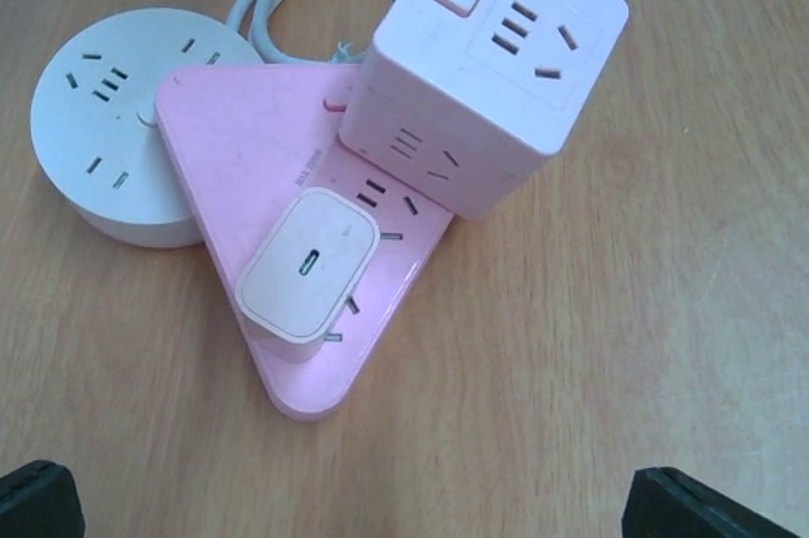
If something struck the white round socket on its left as seen in the photo, would the white round socket move toward the edge or the middle of the frame? the middle
If you read the photo like a line of English text, does the white round socket come before or after the middle? before
Judging sizes from this photo as if everything were the same distance away, would you overestimate or underestimate the size of the white round socket relative to the white plug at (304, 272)? underestimate
